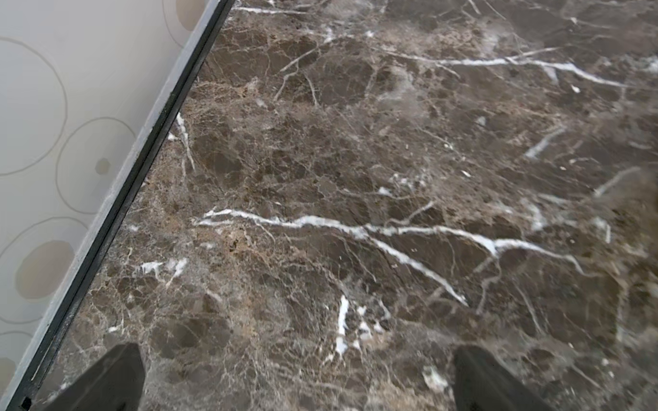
Input: How do the spot at x=610, y=211 and the spot at x=639, y=12 compare, which is closer to the camera?
Output: The spot at x=610, y=211
Input: Between the spot at x=116, y=381 and the spot at x=148, y=196, which is at greater depth?
Output: The spot at x=148, y=196
Input: I want to know how far the spot at x=31, y=354 is from the camera.
Output: About 32 cm
Input: Give the depth of the spot at x=588, y=156 relative to the camera.
Output: About 28 cm
Input: Can you tell if the spot at x=279, y=184 is more than 15 cm away from the camera?
Output: Yes
